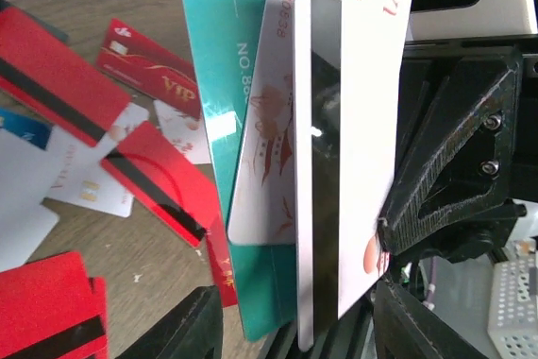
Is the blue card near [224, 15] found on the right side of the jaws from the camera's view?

No

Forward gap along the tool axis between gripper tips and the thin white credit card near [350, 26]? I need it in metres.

0.025

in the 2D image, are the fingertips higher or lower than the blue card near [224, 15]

Lower

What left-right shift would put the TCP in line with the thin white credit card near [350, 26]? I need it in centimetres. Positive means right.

1.3

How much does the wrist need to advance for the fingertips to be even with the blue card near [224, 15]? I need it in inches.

0.6

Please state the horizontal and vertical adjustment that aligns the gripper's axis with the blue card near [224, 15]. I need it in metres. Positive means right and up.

-0.016, 0.069

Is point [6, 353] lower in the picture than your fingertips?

Yes

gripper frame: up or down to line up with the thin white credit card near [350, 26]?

up

